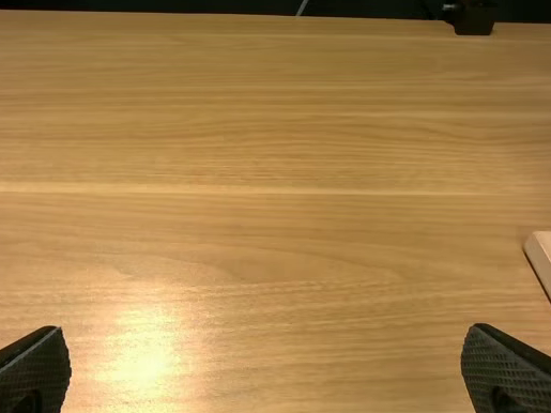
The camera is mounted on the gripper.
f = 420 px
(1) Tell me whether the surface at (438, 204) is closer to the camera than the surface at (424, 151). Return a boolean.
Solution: true
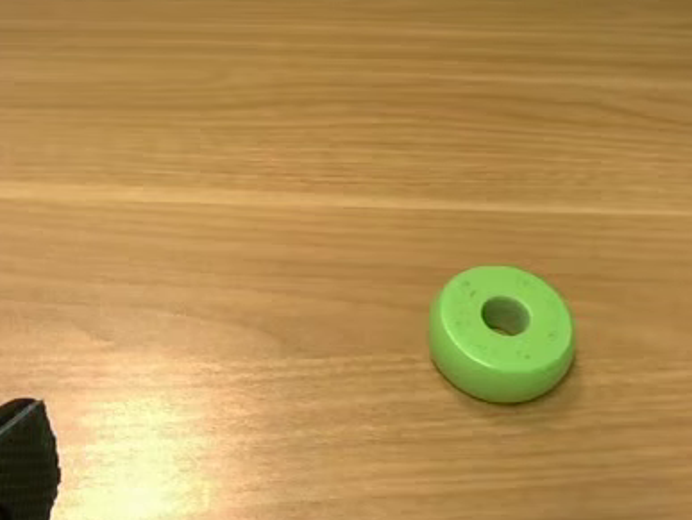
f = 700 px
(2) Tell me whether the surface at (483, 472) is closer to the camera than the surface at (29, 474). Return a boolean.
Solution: false
